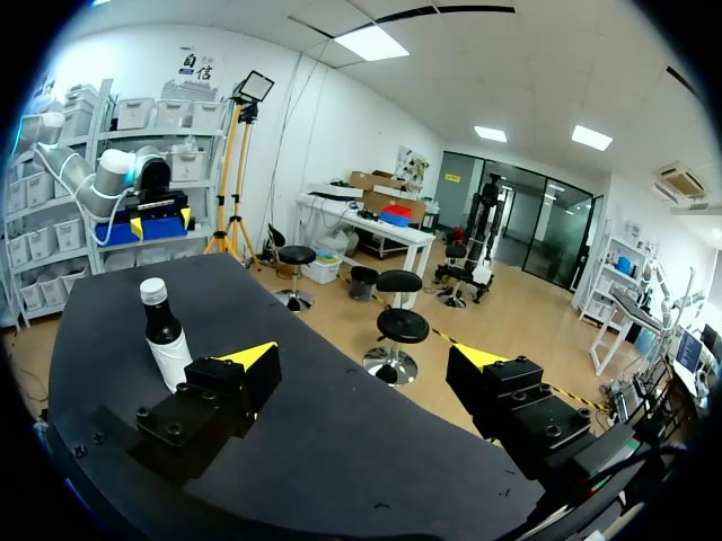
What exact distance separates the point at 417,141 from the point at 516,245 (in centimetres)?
315.3

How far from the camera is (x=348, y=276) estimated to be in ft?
9.127

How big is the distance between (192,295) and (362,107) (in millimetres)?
3478

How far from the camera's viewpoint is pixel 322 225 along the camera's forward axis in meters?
3.255

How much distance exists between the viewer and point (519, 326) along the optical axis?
239.5 centimetres

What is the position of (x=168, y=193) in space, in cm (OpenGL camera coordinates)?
(-39.7, 14.7, -33.8)

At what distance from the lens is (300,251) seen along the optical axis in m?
1.888

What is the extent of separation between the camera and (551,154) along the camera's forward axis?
10.305ft

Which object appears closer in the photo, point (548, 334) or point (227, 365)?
point (227, 365)

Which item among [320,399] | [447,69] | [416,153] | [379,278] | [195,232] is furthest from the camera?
[416,153]

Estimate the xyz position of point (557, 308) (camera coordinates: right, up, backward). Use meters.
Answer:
(3.333, -0.732, -3.100)

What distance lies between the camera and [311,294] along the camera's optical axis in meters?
2.252

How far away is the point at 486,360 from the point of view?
0.081 meters

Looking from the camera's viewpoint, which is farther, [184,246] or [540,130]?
[540,130]

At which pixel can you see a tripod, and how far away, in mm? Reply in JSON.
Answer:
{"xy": [254, 87], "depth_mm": 1207}

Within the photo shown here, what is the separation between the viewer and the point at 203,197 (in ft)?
5.960

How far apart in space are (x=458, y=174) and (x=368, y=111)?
2.927 meters

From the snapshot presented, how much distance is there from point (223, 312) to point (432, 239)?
1.796 metres
